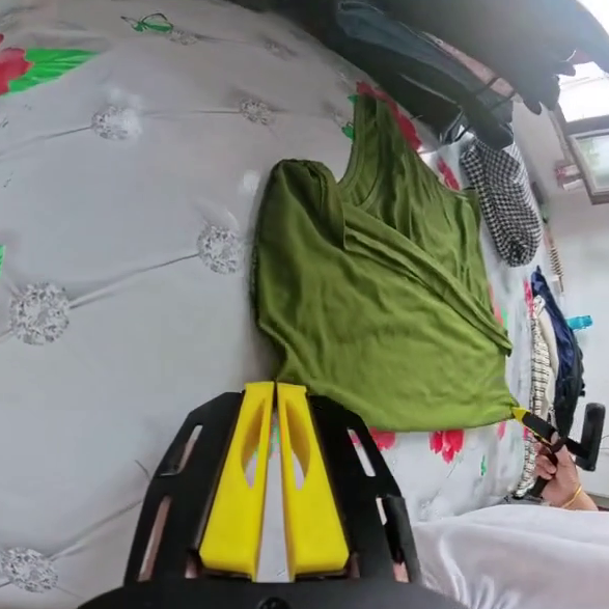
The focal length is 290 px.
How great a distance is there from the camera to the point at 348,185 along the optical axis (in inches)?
11.27

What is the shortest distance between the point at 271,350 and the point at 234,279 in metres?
0.053

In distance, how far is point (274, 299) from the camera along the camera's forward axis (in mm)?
202

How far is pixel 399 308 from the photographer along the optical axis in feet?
0.941

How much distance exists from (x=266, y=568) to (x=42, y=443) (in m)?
0.175

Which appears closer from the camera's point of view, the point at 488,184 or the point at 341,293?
the point at 341,293

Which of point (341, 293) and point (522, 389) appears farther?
point (522, 389)

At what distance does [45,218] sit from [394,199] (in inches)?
12.68

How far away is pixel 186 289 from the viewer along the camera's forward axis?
0.555 ft

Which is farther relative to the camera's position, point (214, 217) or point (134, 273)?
point (214, 217)

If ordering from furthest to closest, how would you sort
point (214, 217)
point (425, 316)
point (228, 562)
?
point (425, 316)
point (214, 217)
point (228, 562)

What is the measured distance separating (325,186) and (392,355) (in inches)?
6.39

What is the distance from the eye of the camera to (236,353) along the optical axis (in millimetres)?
180

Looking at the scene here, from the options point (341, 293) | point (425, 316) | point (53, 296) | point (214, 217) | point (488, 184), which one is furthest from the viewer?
point (488, 184)

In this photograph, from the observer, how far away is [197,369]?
0.162 m

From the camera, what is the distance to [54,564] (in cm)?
7.3

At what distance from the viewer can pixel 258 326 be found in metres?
0.194

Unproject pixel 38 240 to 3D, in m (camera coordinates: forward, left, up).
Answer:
(0.122, 0.142, 0.047)

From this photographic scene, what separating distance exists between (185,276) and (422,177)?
369 millimetres

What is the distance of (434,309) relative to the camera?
1.057ft

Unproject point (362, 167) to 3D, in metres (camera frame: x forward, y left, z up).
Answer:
(0.312, -0.064, 0.153)

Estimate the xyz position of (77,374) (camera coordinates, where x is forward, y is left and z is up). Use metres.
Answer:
(0.120, 0.118, -0.029)

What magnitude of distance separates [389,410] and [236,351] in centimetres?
15.9
